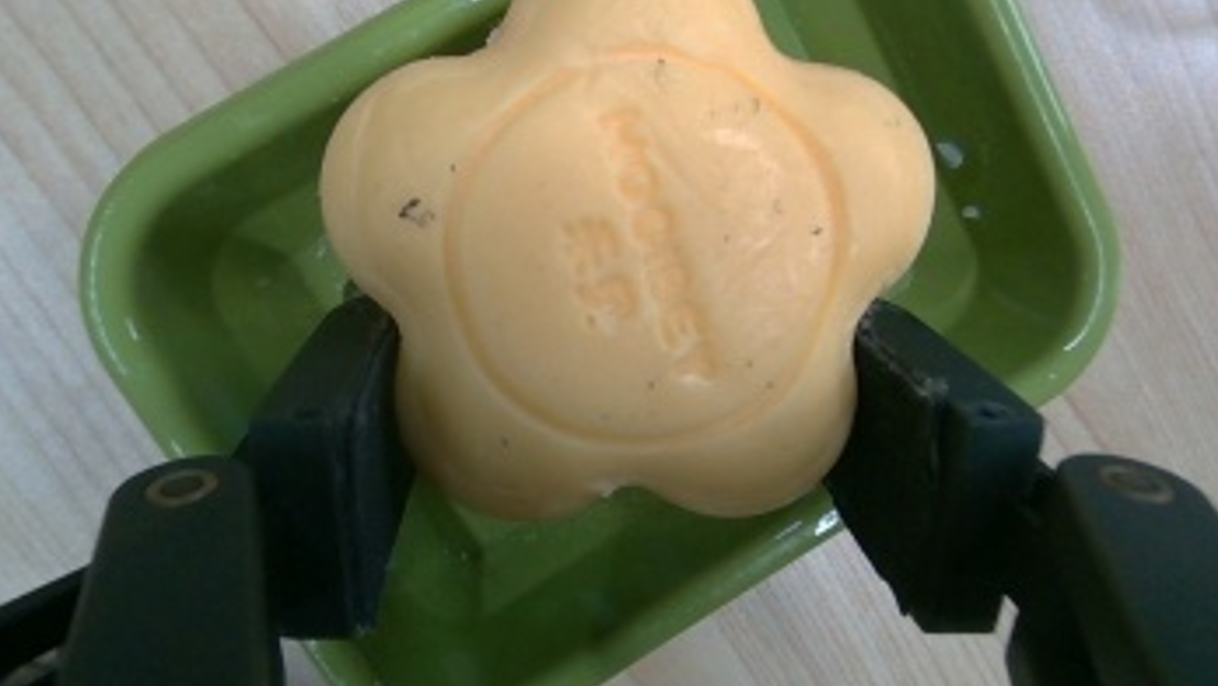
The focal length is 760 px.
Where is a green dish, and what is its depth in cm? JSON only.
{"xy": [530, 607], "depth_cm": 11.4}
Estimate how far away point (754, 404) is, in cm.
7.1
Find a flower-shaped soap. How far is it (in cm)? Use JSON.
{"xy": [628, 190], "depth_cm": 6.6}
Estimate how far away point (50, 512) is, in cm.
12.8
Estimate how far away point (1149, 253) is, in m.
0.15
